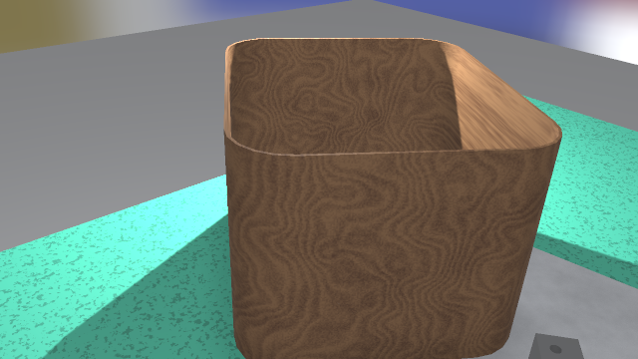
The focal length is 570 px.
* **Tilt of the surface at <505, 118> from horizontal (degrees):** 90°
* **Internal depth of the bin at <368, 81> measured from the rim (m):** 0.214 m
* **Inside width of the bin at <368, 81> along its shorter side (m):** 0.272 m
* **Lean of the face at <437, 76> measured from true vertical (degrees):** 0°
